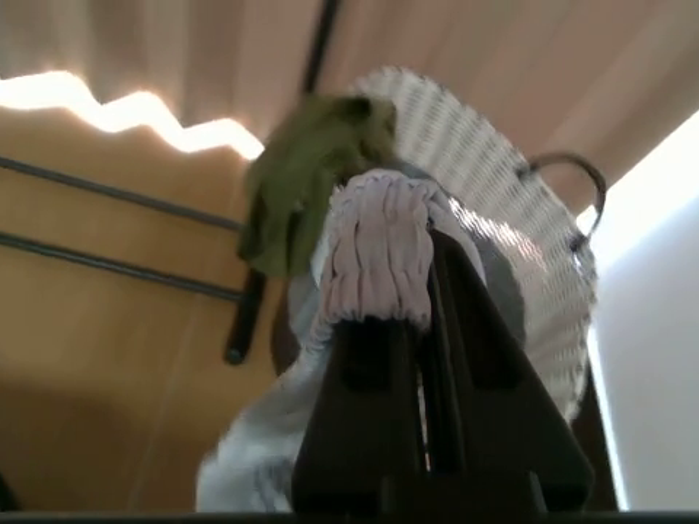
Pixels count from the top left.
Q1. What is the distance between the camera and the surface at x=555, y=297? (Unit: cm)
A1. It's about 59.6 centimeters away.

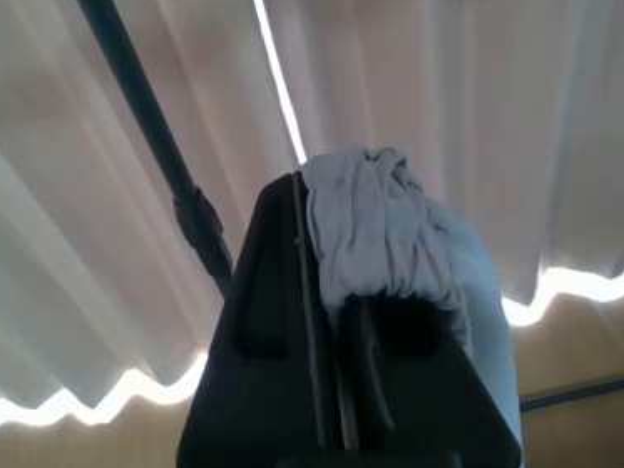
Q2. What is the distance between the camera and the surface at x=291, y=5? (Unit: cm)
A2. It's about 62.2 centimeters away.

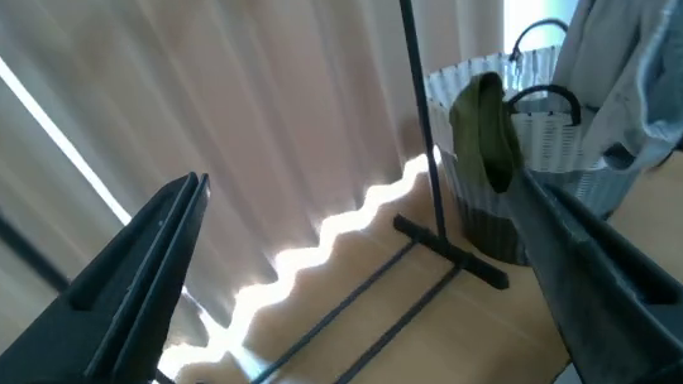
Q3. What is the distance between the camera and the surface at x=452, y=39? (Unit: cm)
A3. It's about 131.2 centimeters away.

